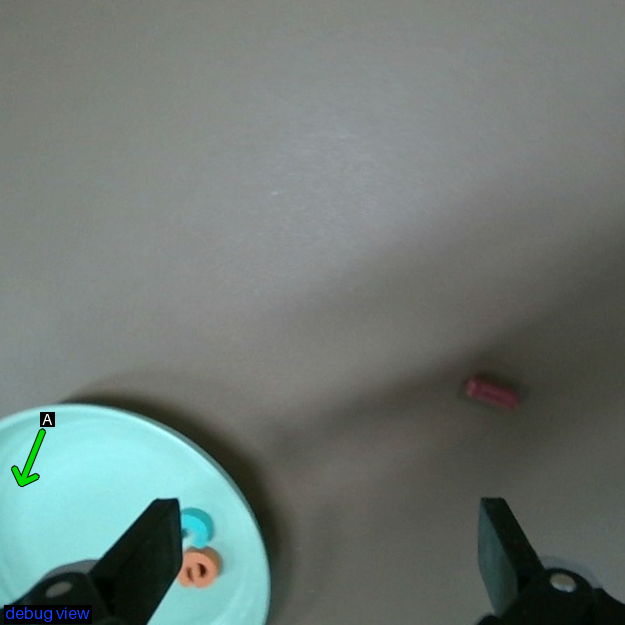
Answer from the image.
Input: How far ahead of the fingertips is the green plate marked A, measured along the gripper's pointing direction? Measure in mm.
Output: The green plate marked A is 132 mm ahead.
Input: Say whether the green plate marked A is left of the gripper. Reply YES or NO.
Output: YES.
